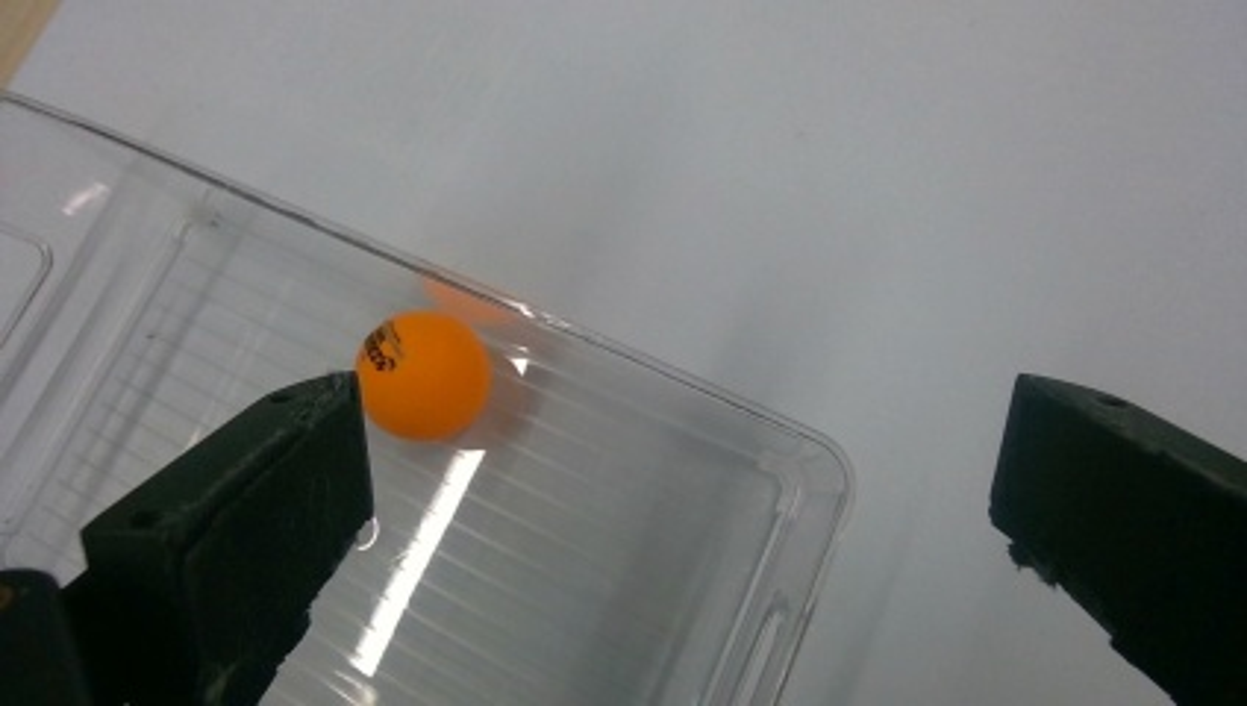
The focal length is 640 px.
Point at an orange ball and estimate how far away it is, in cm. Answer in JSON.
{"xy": [422, 360], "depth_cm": 18.3}
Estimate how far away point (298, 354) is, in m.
0.24
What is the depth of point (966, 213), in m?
0.21
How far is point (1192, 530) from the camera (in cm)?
6.4
